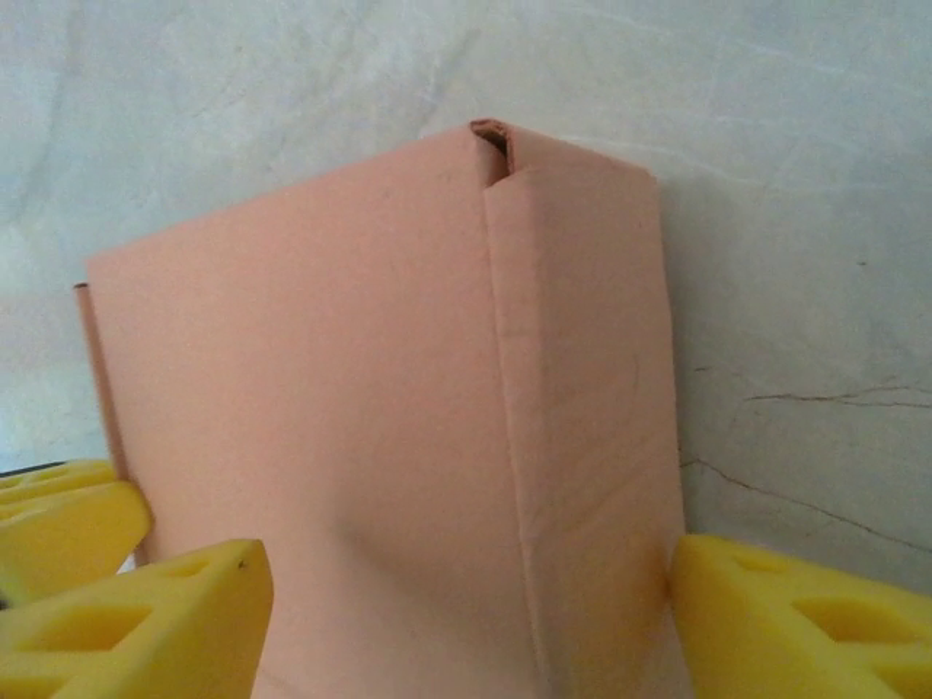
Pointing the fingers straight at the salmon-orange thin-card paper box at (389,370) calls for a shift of 1.2cm to the left and 3.3cm up.
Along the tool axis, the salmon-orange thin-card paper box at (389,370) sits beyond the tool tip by 0.5cm.
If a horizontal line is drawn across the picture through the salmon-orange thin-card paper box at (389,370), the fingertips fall below it.
